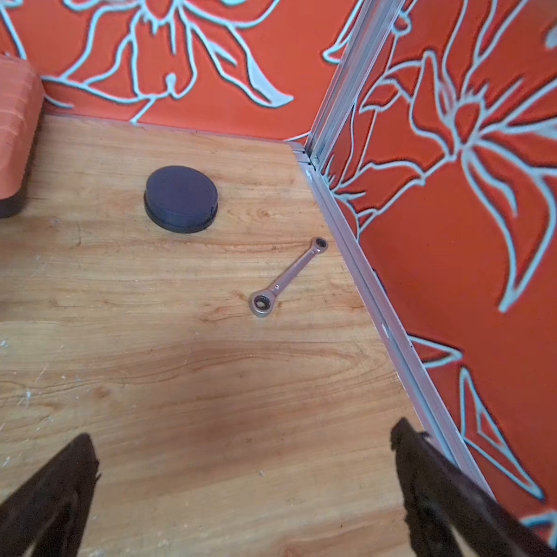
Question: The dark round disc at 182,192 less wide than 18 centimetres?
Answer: Yes

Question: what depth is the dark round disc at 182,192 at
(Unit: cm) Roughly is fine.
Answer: Somewhere near 35 centimetres.

